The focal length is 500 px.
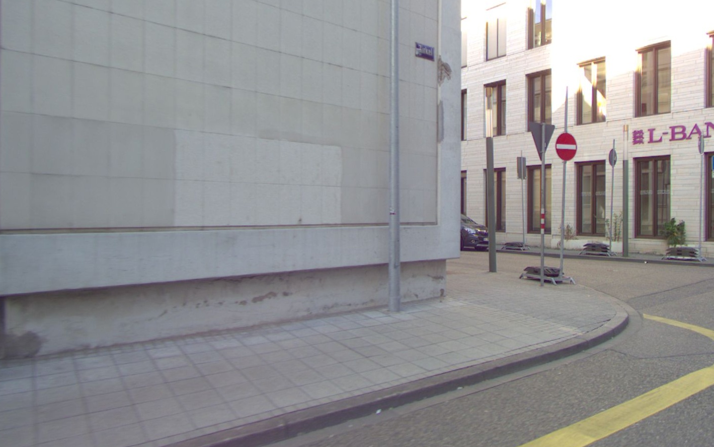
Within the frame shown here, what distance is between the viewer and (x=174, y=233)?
5.21m

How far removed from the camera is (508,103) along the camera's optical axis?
76.2ft

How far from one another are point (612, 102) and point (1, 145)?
804 inches

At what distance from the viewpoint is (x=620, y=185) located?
1928cm

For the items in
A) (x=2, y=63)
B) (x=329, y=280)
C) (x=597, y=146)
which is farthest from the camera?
(x=597, y=146)

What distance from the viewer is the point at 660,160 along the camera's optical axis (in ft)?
70.4

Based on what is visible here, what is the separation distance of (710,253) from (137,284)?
18.6 metres

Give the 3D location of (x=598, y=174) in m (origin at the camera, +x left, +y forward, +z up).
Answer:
(-10.75, 21.80, 2.12)

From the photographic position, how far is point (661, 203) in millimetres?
21628

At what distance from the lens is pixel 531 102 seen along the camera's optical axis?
890 inches

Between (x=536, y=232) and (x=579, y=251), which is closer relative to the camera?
(x=579, y=251)

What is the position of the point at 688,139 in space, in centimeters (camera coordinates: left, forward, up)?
(-1180, 1730, 288)

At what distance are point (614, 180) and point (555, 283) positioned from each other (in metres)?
11.6

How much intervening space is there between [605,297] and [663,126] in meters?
12.6

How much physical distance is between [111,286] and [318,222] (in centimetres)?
242

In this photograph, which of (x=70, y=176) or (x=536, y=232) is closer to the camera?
(x=70, y=176)

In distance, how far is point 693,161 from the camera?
17.2 meters

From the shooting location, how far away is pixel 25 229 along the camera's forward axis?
446cm

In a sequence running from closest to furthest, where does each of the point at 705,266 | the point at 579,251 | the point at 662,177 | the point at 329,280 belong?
the point at 329,280 → the point at 705,266 → the point at 579,251 → the point at 662,177

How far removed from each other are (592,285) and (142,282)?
867cm

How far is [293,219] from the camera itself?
6109 mm

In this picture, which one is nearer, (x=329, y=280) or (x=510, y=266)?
(x=329, y=280)

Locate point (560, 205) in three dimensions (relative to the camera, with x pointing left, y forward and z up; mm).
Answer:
(-8814, 21298, 759)
